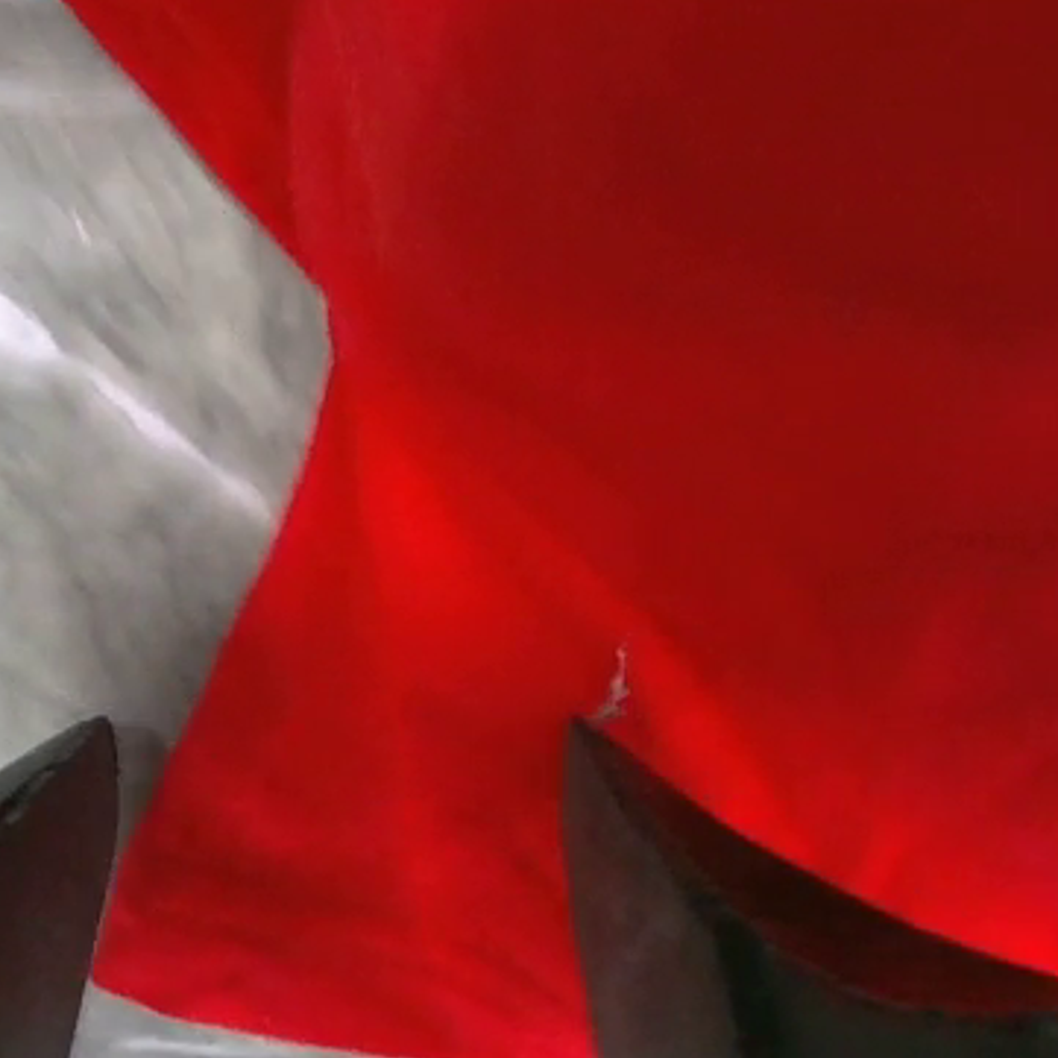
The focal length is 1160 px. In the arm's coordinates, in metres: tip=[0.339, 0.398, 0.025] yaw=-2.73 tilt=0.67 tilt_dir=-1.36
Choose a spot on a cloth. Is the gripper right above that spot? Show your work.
Cloth: pixel (804, 276)
Spot straight below the gripper: (331, 744)
Offset right in the picture ≈ 0.059 m
Offset up in the picture ≈ 0.059 m
Picture right, in the arm's axes = (cos(yaw), sin(yaw)) = (cos(-2.73), sin(-2.73)) = (-0.916, -0.400)
Picture up, in the arm's axes = (-sin(yaw), cos(yaw)) = (0.400, -0.916)
Move = offset right × picture right + offset up × picture up = 0.059 × (-0.916, -0.400) + 0.059 × (0.400, -0.916) = (-0.030, -0.078) m
Goal = tip + move = (0.339, 0.398) + (-0.030, -0.078) = (0.309, 0.320) m
Distance to move = √((-0.030)² + (-0.078)²) = 0.084 m
Lined up (within 0.02 m)? 0.084 ≥ 0.02, so no
